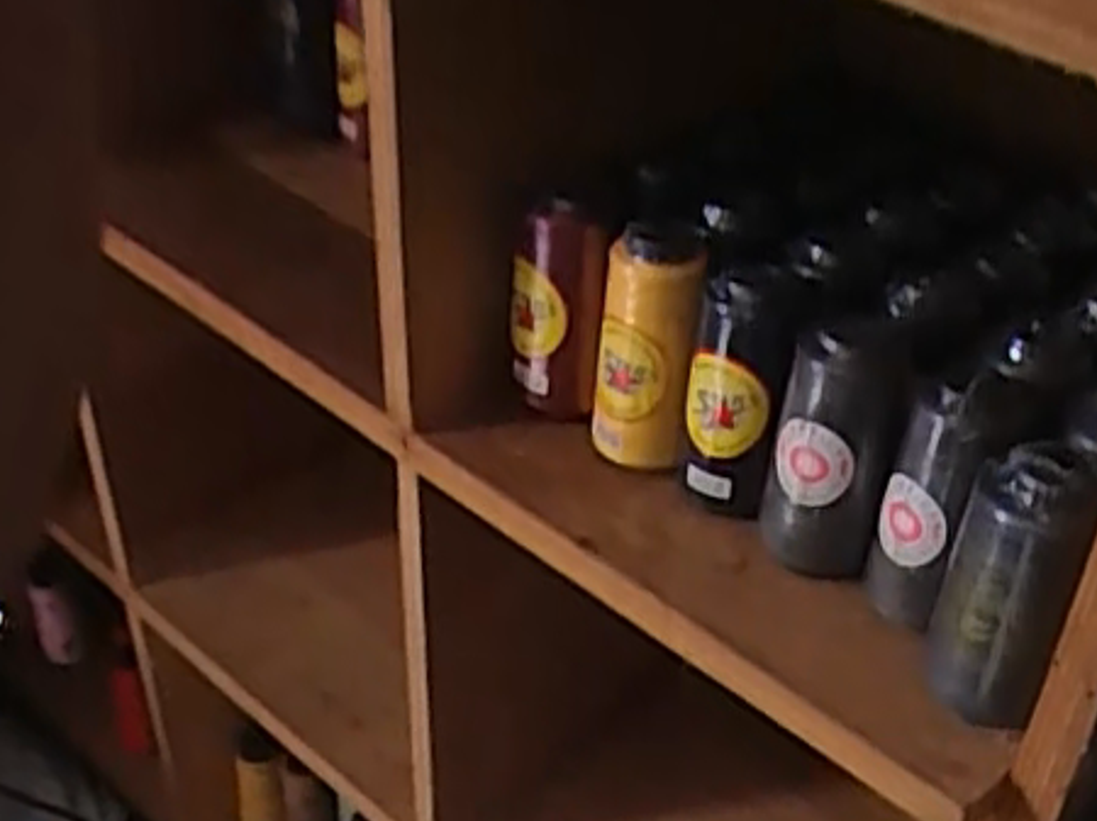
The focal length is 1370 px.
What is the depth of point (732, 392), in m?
0.577
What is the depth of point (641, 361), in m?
0.596
